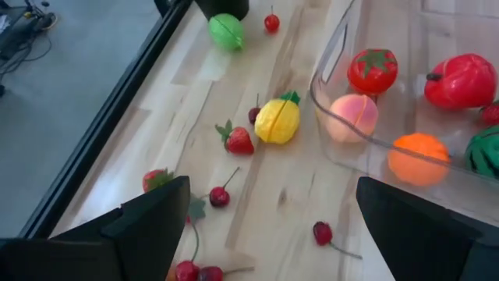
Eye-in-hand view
Would you agree or disagree that, from the camera's view, the red fruit at pixel (323, 232) is not on the gripper's left? -> agree
If I drag the strawberry at pixel (236, 140) straight away from the red fruit at pixel (323, 232), which way does it move in the image, left or right? -> left
A horizontal line sweeps up the photo from the bottom edge. Which of the yellow fruit at pixel (277, 118) or the red fruit at pixel (323, 232) does it touch first? -> the red fruit
If fog creeps into the image from the top edge, which of the strawberry at pixel (236, 140) or the red fruit at pixel (323, 232) is swallowed first? -> the strawberry
